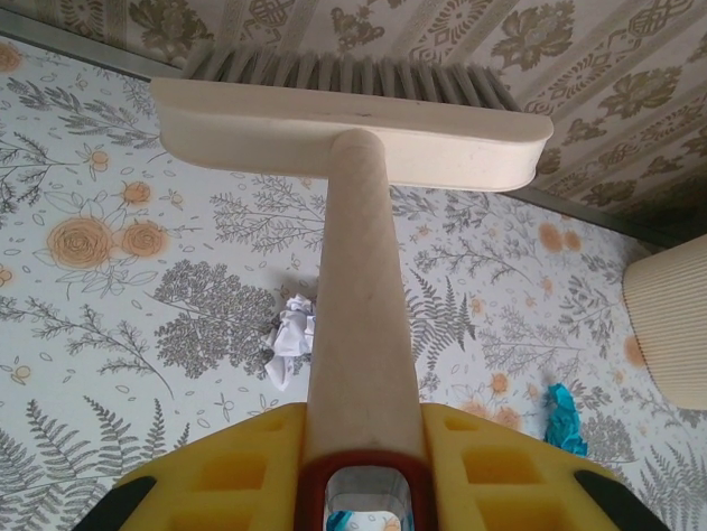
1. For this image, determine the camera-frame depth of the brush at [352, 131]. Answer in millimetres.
150mm.
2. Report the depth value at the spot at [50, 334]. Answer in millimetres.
289mm.
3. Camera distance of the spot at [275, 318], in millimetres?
359mm.
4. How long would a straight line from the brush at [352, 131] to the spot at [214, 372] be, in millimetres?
240mm.
